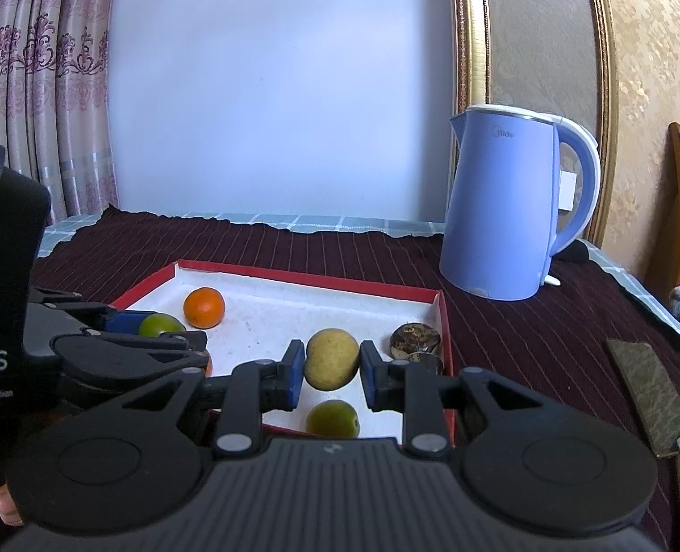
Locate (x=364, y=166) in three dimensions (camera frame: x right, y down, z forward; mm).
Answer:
(65, -290, 851)

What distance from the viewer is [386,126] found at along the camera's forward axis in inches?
31.06

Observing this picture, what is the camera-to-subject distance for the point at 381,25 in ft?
2.205

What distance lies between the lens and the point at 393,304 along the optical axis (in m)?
0.344

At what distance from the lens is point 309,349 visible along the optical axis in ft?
0.448

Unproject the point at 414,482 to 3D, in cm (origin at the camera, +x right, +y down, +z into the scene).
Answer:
(1.3, 3.5, 4.7)

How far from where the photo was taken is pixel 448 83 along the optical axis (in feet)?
2.294

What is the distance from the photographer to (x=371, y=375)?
10.4 cm

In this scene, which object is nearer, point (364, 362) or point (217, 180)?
point (364, 362)

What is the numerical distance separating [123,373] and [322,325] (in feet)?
0.783

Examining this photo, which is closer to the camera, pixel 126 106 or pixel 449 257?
pixel 449 257

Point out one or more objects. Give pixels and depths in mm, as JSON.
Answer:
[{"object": "yellow-brown fruit", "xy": [332, 359], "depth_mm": 129}, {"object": "small green fruit", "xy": [332, 418], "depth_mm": 193}, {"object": "blue kettle", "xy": [506, 205], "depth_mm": 353}]

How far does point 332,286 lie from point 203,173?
82.5 cm

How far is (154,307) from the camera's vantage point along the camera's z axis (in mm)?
344

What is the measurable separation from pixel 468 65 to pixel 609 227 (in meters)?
0.544

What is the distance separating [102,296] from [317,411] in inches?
13.77

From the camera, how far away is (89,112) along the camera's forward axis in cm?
90.4

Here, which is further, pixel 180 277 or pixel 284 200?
pixel 284 200
